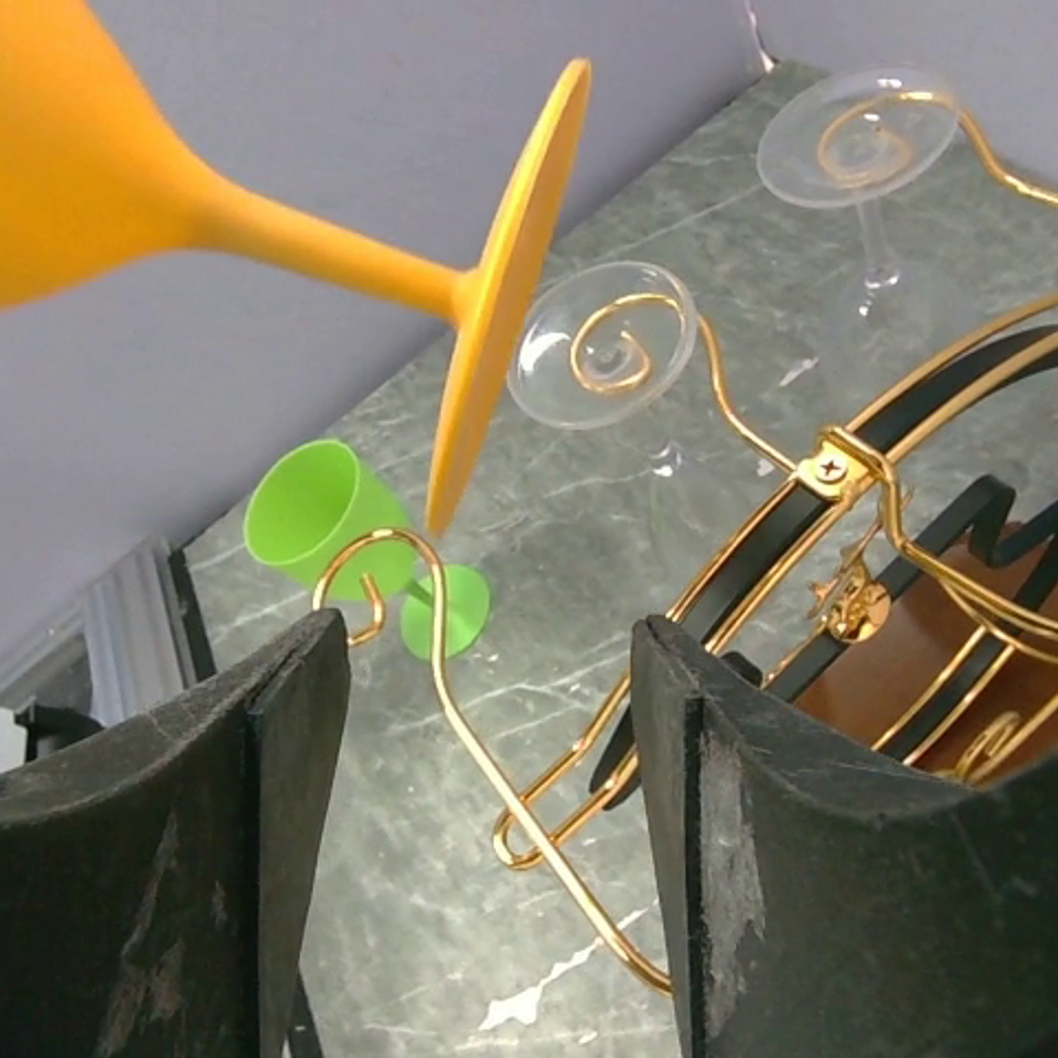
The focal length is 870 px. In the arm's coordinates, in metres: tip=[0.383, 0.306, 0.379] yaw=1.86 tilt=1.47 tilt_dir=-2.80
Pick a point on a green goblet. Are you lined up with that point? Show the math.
Green goblet: pixel (318, 501)
Spot straight below the gripper: (848, 916)
Offset right in the picture ≈ -0.258 m
Offset up in the picture ≈ 0.242 m
Picture right, in the arm's axes = (cos(yaw), sin(yaw)) = (cos(1.86), sin(1.86)) = (-0.285, 0.958)
Picture up, in the arm's axes = (-sin(yaw), cos(yaw)) = (-0.958, -0.285)
Move = offset right × picture right + offset up × picture up = -0.258 × (-0.285, 0.958) + 0.242 × (-0.958, -0.285) = (-0.158, -0.316) m
Target = tip + move = (0.383, 0.306) + (-0.158, -0.316) = (0.225, -0.010) m
Length of the move = √((-0.158)² + (-0.316)²) = 0.353 m
Lined up (within 0.02 m)? 0.353 ≥ 0.02, so no
